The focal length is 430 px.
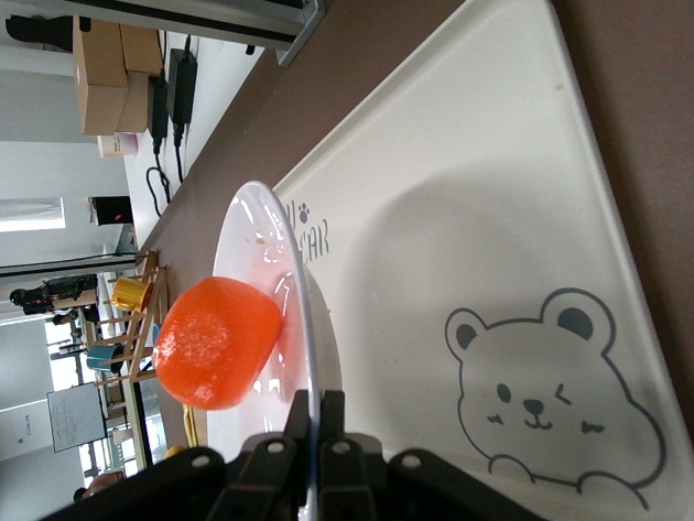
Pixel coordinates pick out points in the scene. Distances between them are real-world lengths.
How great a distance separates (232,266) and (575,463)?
0.680 ft

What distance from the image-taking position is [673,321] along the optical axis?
6.74 inches

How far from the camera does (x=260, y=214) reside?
213mm

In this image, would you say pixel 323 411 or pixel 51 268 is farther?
pixel 51 268

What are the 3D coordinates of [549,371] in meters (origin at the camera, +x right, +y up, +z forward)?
(0.103, -0.057, 0.216)

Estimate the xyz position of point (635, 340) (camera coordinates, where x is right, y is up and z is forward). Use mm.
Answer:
(124, -35, 181)

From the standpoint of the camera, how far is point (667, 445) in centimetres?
17.5

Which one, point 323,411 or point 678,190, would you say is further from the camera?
point 678,190

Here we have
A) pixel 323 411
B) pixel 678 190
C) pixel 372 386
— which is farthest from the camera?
pixel 372 386

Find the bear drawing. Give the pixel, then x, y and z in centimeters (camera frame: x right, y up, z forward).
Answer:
(556, 402), at (10.7, -7.2, 21.4)

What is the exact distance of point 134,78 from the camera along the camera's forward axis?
82.2 cm

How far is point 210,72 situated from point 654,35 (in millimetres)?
577

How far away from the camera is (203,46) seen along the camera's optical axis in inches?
24.79

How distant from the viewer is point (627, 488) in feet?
0.624

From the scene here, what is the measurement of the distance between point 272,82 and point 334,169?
152mm

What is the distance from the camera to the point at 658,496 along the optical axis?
180 mm

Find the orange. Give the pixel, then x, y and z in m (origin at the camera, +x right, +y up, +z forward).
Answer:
[215,343], at (-0.060, -0.038, 0.195)

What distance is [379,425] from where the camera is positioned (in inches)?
13.56

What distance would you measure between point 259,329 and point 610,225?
0.167 meters

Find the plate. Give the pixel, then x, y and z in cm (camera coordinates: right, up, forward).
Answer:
(244, 232), at (-5.5, 1.5, 22.9)
